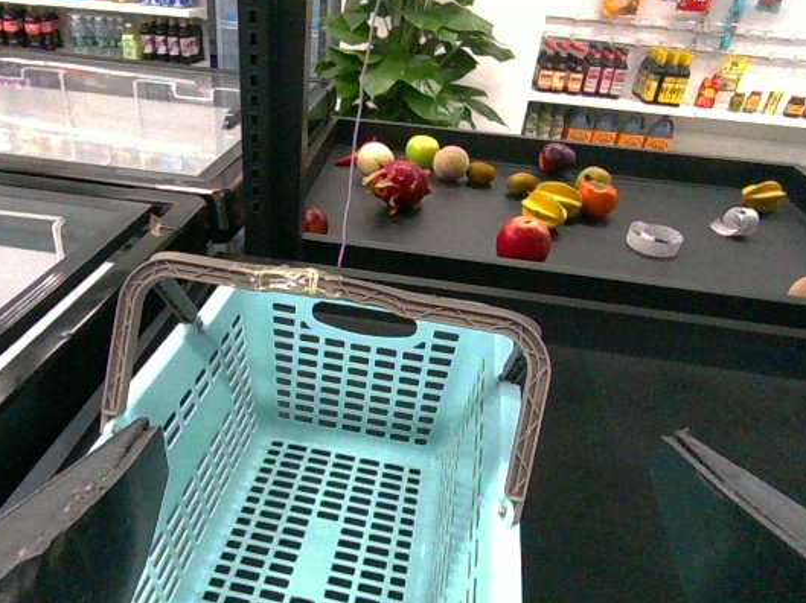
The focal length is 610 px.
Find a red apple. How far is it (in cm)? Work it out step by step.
Pixel: (524, 238)
Edges: (499, 234), (550, 241)
Size in pixels = √((550 − 499)² + (241 − 234)²) = 51 px
Physical size ≈ 9.0 cm
Distance from the camera = focal length × physical size ÷ size in pixels = 610 × 9.0 ÷ 51 = 107.6 cm
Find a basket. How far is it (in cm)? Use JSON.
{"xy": [335, 547], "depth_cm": 57.9}
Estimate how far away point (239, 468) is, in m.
0.640
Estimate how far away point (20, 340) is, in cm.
61.1
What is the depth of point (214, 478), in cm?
58.1
